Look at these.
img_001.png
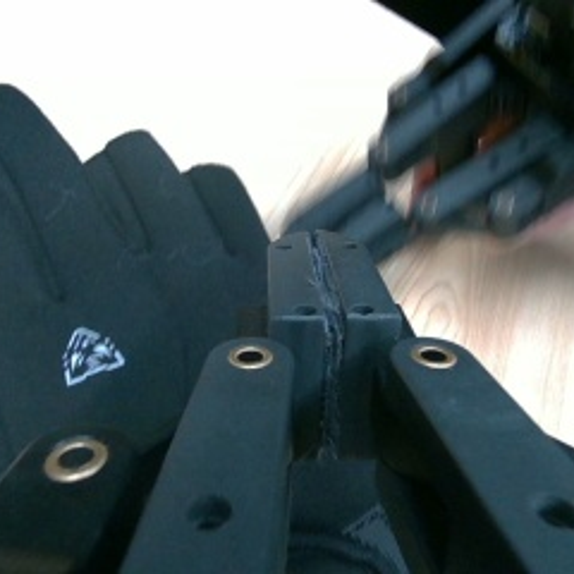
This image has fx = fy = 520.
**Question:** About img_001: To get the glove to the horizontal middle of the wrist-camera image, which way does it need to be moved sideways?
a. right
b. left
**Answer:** a. right

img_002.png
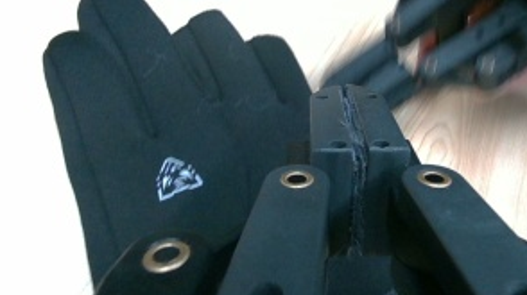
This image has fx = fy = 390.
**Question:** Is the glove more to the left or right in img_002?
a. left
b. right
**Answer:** a. left

